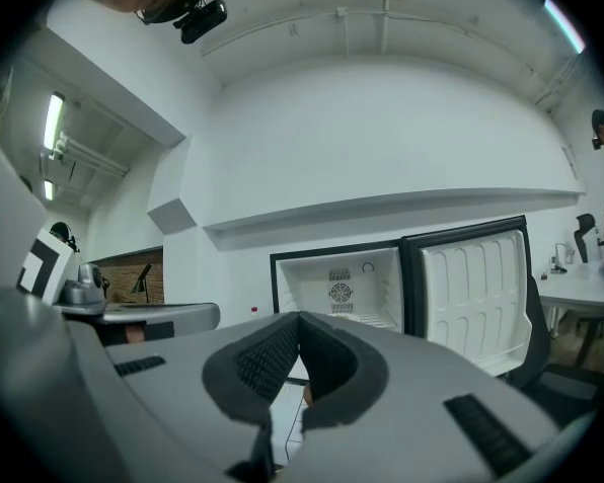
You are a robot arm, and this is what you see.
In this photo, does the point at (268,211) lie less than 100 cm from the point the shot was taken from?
yes
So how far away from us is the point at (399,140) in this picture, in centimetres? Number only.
64.8
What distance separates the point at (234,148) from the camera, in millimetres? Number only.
864
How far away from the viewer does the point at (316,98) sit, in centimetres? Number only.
79.5
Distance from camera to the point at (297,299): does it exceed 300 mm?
yes
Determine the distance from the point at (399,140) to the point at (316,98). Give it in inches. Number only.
24.1
